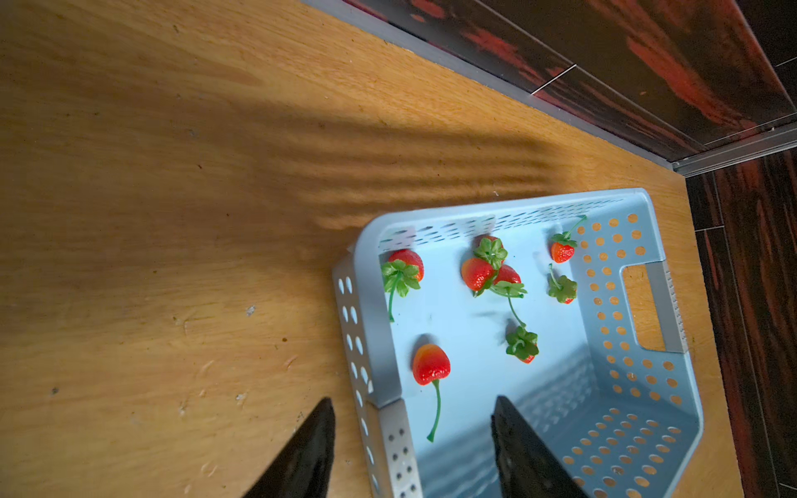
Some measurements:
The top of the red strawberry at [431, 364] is two centimetres above the work surface.
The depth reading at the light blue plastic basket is twenty-seven centimetres.
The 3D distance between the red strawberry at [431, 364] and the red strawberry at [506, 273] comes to ten centimetres.
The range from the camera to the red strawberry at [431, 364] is twenty centimetres.
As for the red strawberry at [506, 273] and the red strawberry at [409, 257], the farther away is the red strawberry at [506, 273].
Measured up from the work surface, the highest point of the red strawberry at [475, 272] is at two centimetres.
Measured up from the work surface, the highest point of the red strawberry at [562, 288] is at two centimetres.
